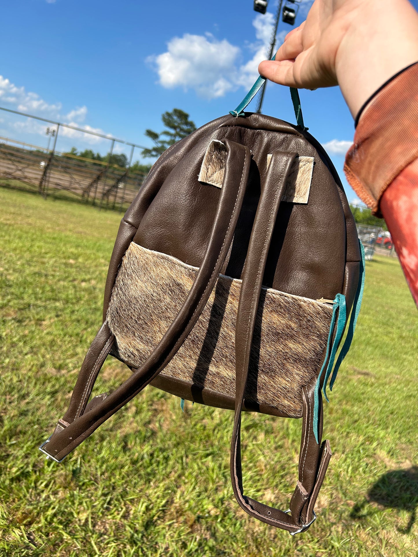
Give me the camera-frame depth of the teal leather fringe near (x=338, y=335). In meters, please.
It's about 0.53 m away.
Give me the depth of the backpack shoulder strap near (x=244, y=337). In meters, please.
It's about 0.50 m away.
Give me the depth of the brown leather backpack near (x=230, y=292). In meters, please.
It's about 0.53 m away.
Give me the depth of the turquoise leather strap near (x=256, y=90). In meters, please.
It's about 0.55 m away.
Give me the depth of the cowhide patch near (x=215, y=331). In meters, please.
It's about 0.54 m away.
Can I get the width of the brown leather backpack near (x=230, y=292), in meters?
Looks like 0.27 m.
